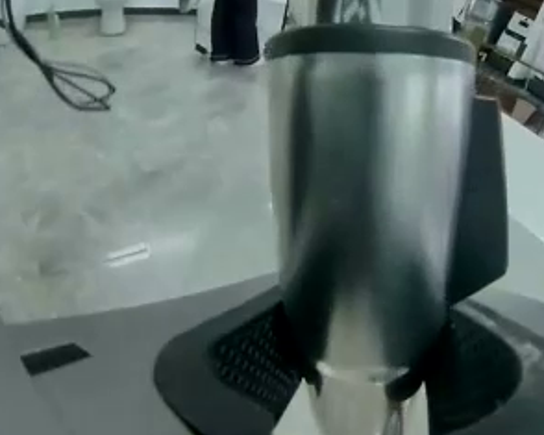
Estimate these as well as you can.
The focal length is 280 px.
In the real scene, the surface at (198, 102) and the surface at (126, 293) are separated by 1.25 m, point to point.
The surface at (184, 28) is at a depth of 2.75 m.
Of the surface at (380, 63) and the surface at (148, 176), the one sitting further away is the surface at (148, 176).
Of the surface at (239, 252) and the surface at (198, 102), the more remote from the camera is the surface at (198, 102).
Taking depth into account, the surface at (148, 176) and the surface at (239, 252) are 0.57 m apart.
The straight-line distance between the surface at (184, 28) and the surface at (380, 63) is 3.52 m.
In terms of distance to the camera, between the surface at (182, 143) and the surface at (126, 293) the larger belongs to the surface at (182, 143).
